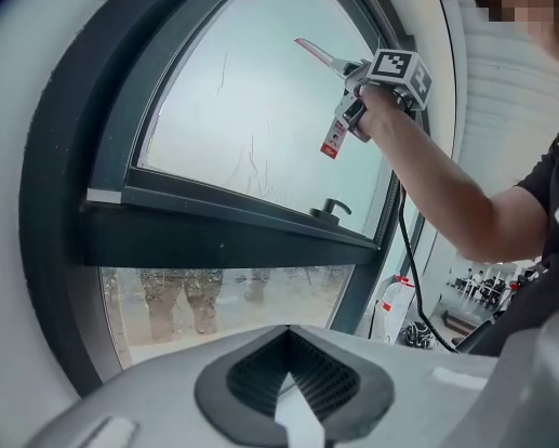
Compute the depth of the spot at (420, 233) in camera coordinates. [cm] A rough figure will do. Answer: 235 centimeters
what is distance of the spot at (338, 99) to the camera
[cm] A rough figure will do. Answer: 39 centimeters
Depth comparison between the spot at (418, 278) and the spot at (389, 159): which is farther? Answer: the spot at (418, 278)
